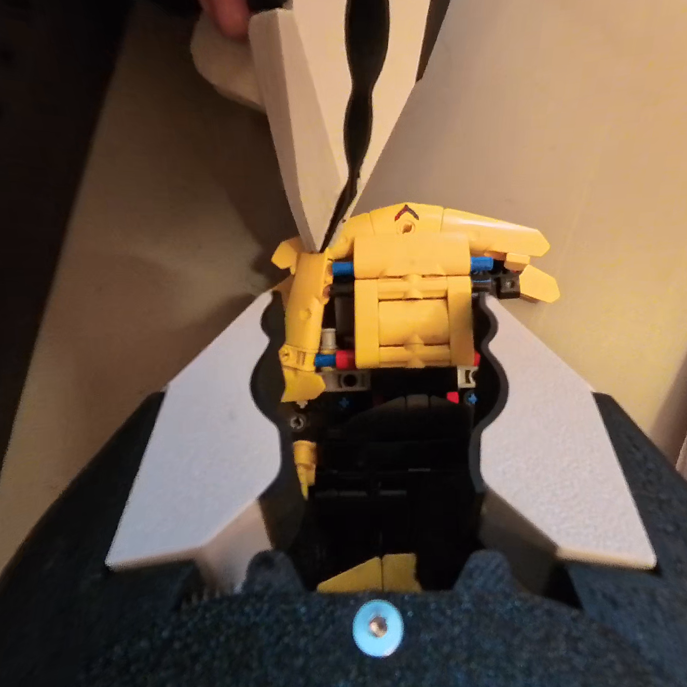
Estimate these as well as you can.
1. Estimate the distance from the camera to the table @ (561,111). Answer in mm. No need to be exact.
168
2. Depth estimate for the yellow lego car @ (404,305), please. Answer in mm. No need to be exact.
143
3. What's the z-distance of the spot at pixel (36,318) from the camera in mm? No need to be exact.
202
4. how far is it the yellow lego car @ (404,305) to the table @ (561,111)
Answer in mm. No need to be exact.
114
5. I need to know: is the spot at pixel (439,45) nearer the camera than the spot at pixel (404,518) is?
No
